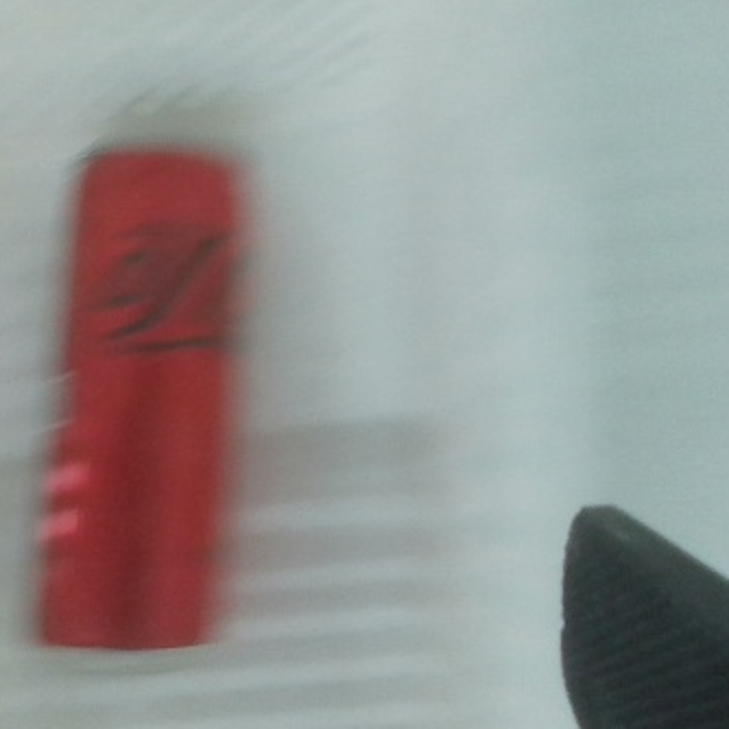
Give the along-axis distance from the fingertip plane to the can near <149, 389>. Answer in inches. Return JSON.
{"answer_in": 5}
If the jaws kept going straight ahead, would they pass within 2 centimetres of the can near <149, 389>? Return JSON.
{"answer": false}
